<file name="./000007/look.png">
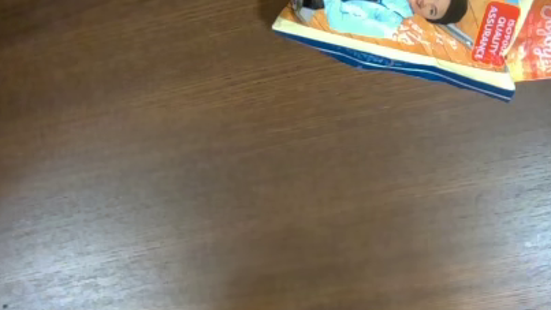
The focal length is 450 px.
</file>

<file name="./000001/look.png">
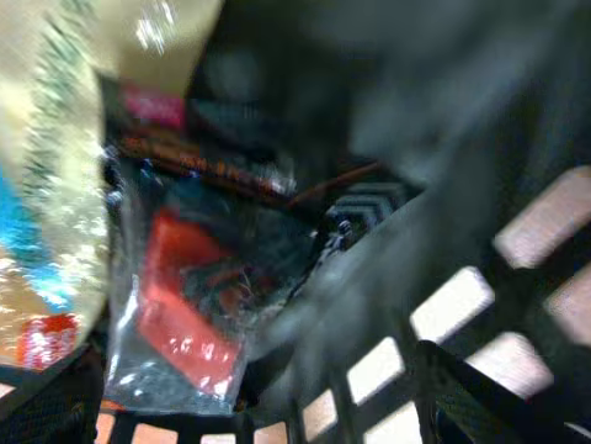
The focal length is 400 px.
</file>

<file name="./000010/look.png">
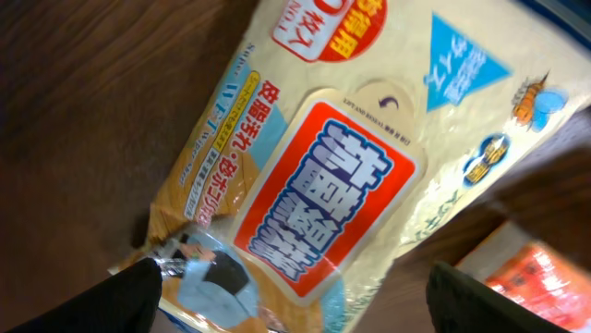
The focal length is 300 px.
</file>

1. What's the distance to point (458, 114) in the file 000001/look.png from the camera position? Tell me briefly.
11.9 cm.
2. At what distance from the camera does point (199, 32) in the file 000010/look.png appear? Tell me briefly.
Looks like 13.6 cm.
